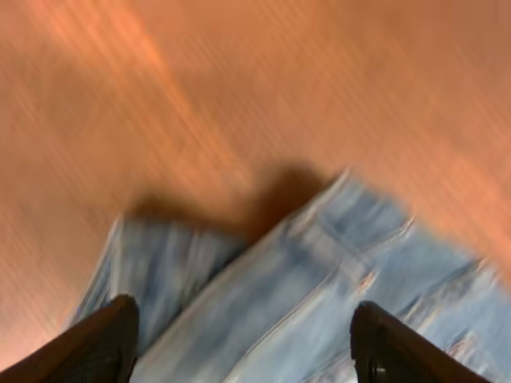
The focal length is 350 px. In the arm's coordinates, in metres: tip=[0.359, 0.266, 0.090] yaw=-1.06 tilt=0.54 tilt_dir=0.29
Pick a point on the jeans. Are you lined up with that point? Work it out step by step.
Jeans: at (248, 307)
Spot straight below the gripper: (222, 265)
Error right in the picture ~ 0.014 m
Error up in the picture ~ -0.022 m
Picture right, in the arm's axes = (cos(yaw), sin(yaw)) = (cos(-1.06), sin(-1.06)) = (0.489, -0.872)
Picture up, in the arm's axes = (-sin(yaw), cos(yaw)) = (0.872, 0.489)
Move = error right * picture right + error up * picture up = 0.014 * (0.489, -0.872) + (-0.022) * (0.872, 0.489) = (-0.012, -0.023) m
Goal = tip + move = (0.359, 0.266) + (-0.012, -0.023) = (0.347, 0.243) m
Length of the move = sqrt((-0.012)**2 + (-0.023)**2) = 0.026 m
Lined up (within 0.02 m)? 0.026 >= 0.02, so no
